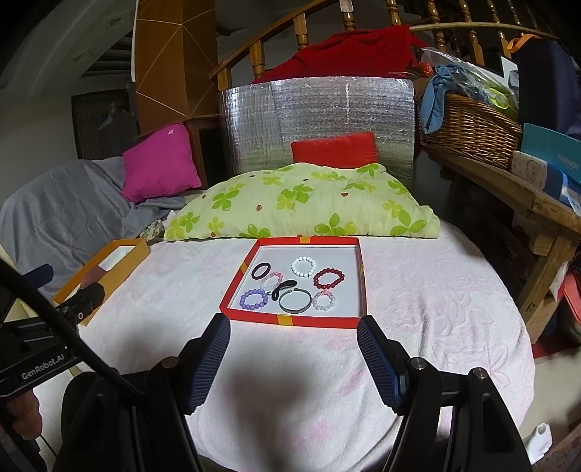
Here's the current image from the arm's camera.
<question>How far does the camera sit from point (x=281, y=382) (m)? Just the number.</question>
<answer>0.28</answer>
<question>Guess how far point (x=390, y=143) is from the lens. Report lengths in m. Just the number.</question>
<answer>0.99</answer>
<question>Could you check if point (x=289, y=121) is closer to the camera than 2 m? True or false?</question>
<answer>true</answer>
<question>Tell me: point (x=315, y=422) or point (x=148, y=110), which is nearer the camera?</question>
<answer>point (x=315, y=422)</answer>
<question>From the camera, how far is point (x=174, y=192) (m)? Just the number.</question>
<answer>0.93</answer>
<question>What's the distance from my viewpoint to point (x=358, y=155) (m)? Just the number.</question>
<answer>1.01</answer>
